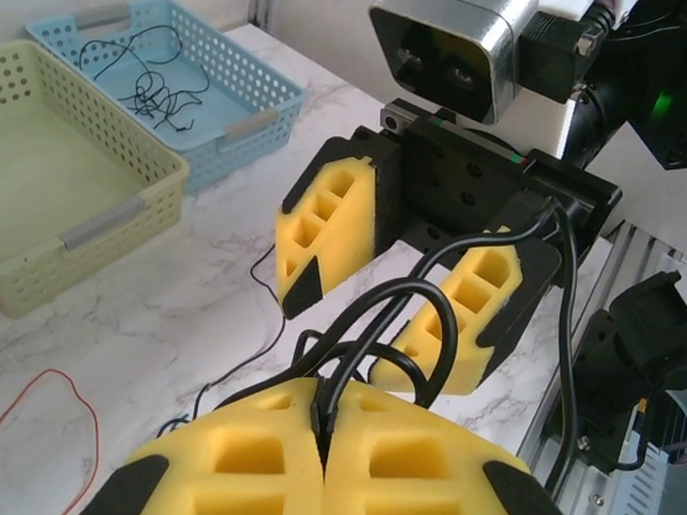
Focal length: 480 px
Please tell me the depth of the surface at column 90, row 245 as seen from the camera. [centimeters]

It's about 42.8 centimeters away.

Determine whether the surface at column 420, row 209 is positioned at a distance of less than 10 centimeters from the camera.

no

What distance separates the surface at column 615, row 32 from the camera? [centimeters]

It's roughly 19.3 centimeters from the lens.

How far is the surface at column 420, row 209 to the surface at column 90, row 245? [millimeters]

I'd say 339 millimeters.

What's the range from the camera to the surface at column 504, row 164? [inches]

Somewhere near 7.0 inches.

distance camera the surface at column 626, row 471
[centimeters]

Around 47.2 centimeters.

